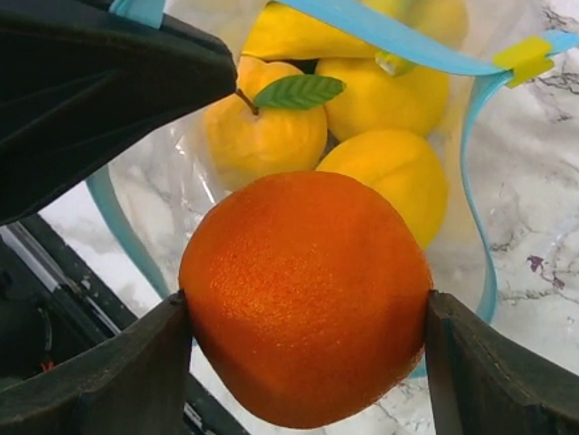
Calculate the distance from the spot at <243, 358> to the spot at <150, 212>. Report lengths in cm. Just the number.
31.4

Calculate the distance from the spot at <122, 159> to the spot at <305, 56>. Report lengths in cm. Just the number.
22.0

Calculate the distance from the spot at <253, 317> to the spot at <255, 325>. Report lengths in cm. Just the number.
0.2

